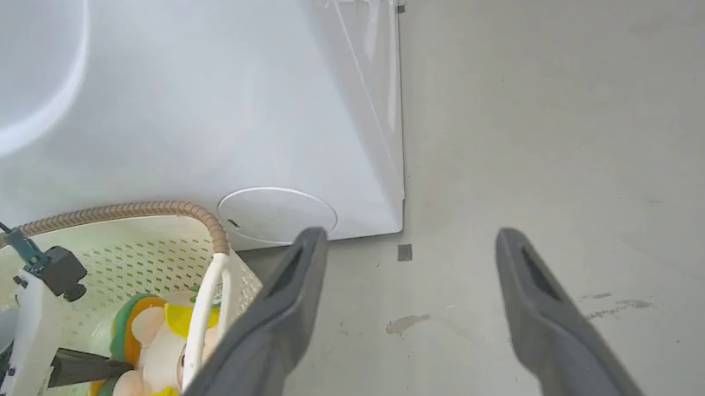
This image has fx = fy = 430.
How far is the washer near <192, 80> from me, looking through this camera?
28.3 centimetres, roughly.

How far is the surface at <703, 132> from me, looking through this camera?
44.0 centimetres, roughly.

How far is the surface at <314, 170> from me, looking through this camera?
36.1 centimetres, roughly.

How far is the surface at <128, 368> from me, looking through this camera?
40.6 centimetres, roughly.

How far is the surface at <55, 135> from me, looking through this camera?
33.7 centimetres, roughly.

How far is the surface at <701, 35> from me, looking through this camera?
50.7 centimetres, roughly.

